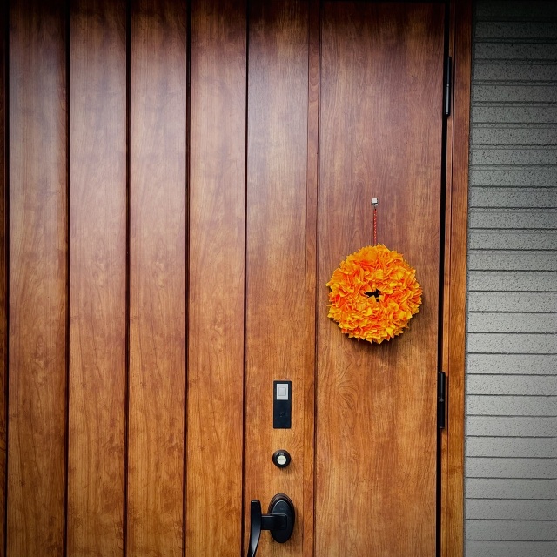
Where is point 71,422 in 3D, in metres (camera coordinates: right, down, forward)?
(-0.59, 0.41, 1.31)

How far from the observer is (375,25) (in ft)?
4.33

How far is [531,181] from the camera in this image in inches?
50.8

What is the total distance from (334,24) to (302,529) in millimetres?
1458

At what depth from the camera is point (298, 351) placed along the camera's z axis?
132cm

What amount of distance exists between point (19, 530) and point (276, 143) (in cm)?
133

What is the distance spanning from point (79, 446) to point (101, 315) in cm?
38

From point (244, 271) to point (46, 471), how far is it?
0.81 m

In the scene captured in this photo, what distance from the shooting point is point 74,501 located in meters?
1.31

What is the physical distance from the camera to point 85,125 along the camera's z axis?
1.30 meters

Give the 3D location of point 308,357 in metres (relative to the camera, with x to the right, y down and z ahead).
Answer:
(0.09, 0.23, 1.32)

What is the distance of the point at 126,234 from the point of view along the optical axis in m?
1.32

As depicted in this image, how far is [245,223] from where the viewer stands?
1.32 metres

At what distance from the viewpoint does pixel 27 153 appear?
4.26 feet

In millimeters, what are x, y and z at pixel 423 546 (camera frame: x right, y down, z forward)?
(418, 773, 1325)

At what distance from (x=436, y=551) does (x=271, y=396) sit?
2.16ft

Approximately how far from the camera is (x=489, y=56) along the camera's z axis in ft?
4.21

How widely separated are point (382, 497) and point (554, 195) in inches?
38.9
